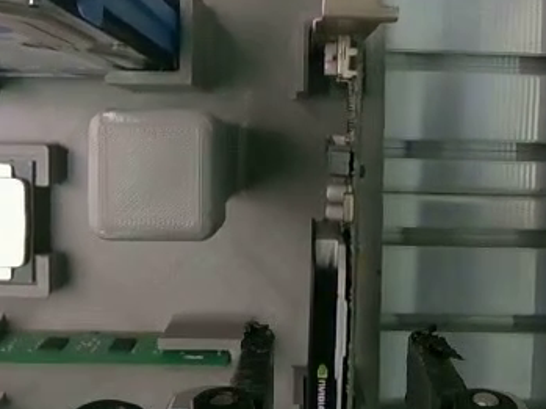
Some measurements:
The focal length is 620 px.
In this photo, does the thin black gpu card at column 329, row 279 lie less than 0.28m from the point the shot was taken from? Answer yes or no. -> yes
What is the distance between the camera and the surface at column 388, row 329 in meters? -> The image puts the surface at column 388, row 329 at a depth of 0.29m.
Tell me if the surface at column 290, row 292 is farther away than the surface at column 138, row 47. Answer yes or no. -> yes
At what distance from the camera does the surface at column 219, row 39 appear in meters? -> The distance from the camera to the surface at column 219, row 39 is 0.27m.
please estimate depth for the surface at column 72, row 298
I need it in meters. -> From where the picture was taken, the surface at column 72, row 298 is about 0.29m away.
